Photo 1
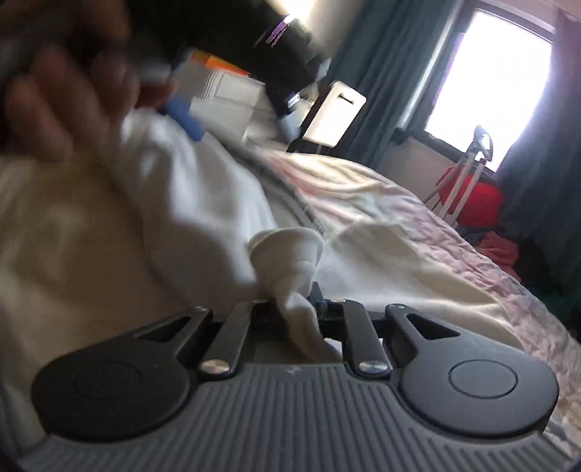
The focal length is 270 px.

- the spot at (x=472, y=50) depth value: 4.4 ft
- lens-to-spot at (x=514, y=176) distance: 3.8 ft
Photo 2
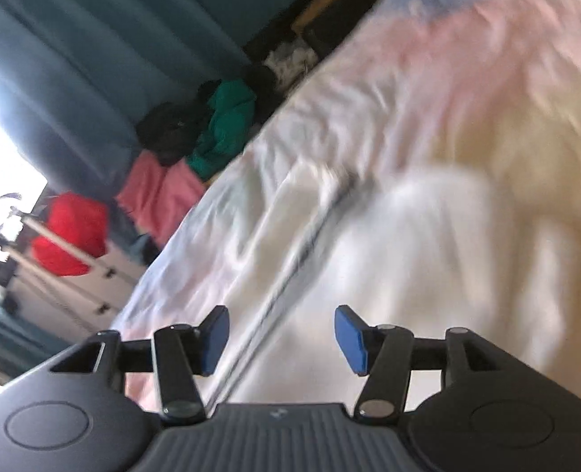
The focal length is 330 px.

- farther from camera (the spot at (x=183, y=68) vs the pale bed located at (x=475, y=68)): The spot at (x=183, y=68)
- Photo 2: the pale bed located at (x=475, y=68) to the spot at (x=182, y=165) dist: 3.0 ft
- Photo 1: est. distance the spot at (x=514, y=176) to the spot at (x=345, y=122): 3.5 ft
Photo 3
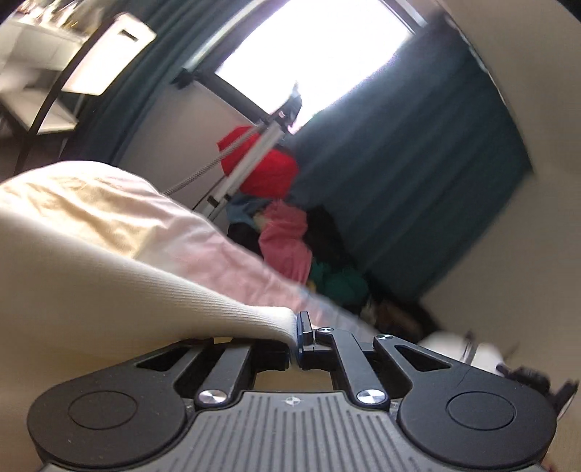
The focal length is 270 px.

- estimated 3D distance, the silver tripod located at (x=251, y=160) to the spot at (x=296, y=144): 1.6 ft
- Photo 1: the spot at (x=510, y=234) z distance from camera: 3.8 ft
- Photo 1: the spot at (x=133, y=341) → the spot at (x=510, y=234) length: 5.5 ft
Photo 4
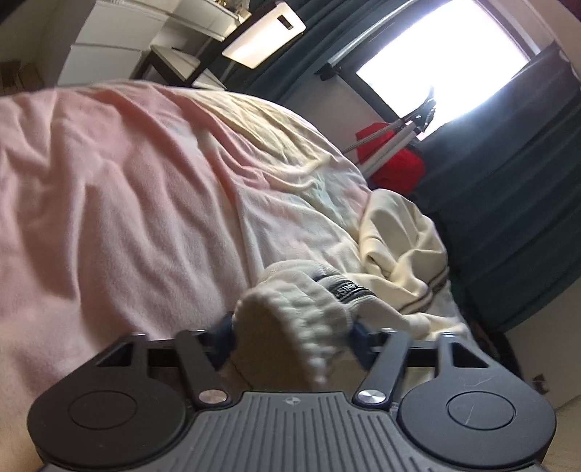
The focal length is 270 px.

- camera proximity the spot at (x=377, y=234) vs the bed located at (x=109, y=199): The bed located at (x=109, y=199)
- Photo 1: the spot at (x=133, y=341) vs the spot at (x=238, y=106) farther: The spot at (x=238, y=106)
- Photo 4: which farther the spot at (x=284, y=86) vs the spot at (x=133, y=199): The spot at (x=284, y=86)
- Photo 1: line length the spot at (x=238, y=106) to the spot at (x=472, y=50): 5.6 ft
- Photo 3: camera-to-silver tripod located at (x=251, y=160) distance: 3.4 ft
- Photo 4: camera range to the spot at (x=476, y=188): 4.4 ft
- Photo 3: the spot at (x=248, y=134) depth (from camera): 3.5 ft
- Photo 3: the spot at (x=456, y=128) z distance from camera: 4.6 ft
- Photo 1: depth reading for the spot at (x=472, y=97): 4.7 ft
